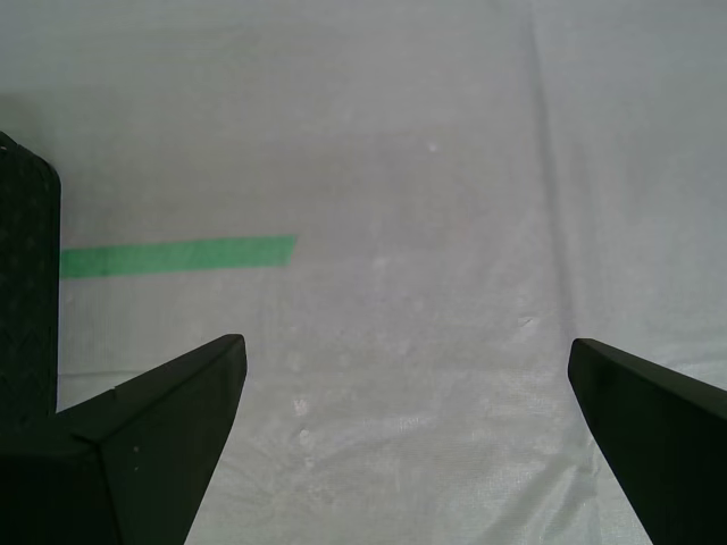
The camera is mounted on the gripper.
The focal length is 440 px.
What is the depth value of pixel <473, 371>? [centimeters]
25.9 cm
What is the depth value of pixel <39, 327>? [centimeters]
24.7 cm
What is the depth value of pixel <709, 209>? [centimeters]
27.4 cm
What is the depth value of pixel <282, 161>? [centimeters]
27.9 cm
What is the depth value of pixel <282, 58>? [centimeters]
29.0 cm
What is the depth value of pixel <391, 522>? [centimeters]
24.6 cm
